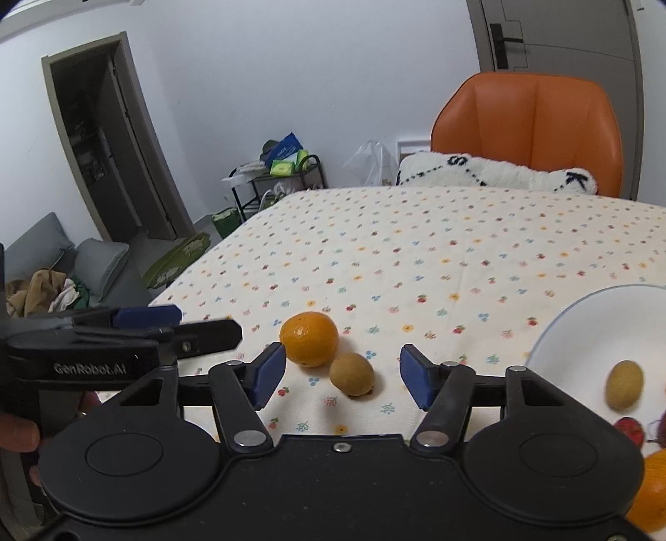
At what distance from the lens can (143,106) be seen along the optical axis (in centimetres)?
188.9

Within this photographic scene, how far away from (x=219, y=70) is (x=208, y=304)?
2128mm

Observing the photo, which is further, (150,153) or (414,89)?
(150,153)

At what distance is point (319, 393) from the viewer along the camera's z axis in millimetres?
187

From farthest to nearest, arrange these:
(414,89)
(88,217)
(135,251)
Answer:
(135,251) → (88,217) → (414,89)

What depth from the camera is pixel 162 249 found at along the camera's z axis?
257.1 centimetres

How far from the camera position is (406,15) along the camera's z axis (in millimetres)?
1108

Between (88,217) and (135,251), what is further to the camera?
(135,251)

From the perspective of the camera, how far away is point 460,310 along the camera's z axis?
0.217m

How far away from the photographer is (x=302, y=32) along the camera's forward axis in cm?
135.4

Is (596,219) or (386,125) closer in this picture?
(596,219)

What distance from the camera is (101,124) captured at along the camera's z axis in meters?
2.170

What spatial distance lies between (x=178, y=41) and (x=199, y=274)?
243.9cm

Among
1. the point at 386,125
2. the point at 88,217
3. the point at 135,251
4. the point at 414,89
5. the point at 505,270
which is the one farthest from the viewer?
the point at 135,251

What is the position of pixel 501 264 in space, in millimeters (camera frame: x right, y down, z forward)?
(140, -10, 248)

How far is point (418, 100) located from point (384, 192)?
1276 mm

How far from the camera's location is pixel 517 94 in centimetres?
55.0

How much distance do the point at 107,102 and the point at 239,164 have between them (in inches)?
64.64

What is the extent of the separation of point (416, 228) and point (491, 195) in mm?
128

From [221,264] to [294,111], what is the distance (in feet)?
5.501

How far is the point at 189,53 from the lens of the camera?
1660mm

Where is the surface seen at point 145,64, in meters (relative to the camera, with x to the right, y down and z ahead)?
(-1.657, -1.771, 1.759)

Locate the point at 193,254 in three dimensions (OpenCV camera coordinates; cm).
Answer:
(-117.3, -15.8, 224.1)
